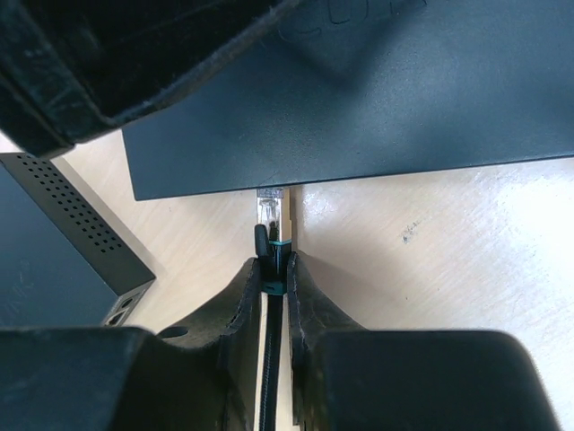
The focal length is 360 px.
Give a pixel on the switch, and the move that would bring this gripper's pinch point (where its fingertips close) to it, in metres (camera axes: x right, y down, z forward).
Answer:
(359, 118), offset (0.026, -0.048, -0.047)

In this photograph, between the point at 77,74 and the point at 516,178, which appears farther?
the point at 516,178

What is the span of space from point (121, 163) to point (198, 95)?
0.091m

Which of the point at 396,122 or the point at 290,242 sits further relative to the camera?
the point at 290,242

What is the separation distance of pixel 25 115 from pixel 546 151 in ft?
0.361

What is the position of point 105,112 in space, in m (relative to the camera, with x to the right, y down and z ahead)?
(-0.024, -0.014, 0.046)

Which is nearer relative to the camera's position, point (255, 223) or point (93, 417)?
point (93, 417)

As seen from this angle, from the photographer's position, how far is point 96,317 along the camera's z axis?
181mm

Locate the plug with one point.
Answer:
(271,209)

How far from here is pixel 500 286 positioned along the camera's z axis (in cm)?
12.1

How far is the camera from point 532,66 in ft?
0.288

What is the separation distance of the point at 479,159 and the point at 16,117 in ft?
0.327

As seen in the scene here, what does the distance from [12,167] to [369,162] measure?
19.5 centimetres

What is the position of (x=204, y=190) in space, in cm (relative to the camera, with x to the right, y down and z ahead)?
(-3.1, -1.0, 12.8)

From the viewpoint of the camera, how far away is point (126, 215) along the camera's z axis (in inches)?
7.62

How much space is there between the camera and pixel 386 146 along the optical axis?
0.102 metres

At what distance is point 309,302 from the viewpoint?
0.093 metres

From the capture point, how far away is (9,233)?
0.197m

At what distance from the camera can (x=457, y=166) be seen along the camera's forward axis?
0.097 metres
